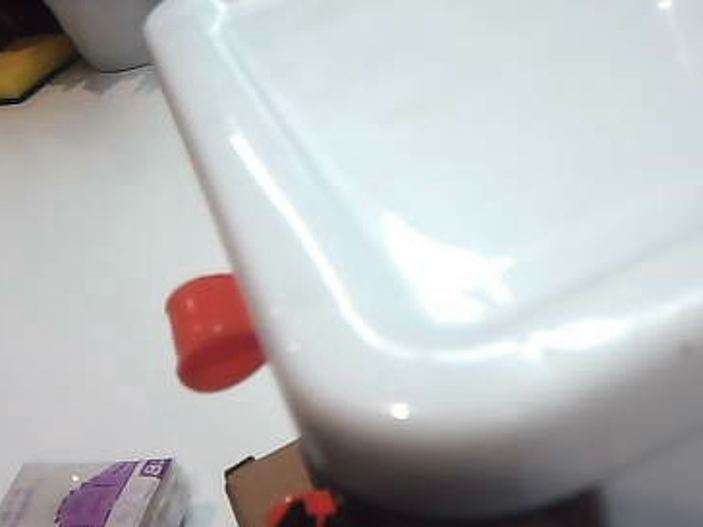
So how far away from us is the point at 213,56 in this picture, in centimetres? Estimated at 12.7 cm.
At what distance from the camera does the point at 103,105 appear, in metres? Its depth is about 0.829 m.
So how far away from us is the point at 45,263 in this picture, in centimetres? About 61.4 cm from the camera.
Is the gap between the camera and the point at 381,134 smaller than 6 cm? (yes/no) No.
